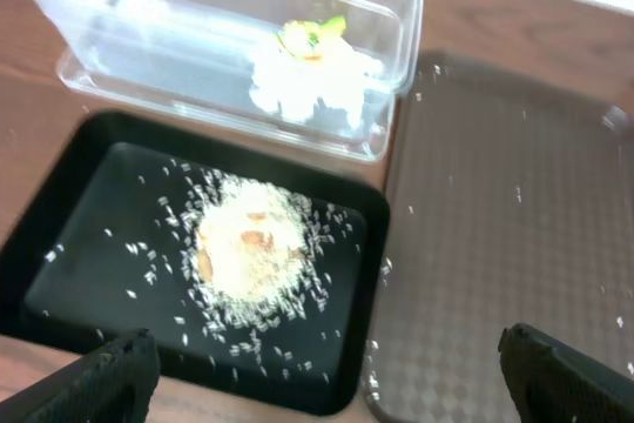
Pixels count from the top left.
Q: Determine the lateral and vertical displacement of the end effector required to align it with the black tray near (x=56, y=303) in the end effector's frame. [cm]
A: 20.7cm left, 11.8cm down
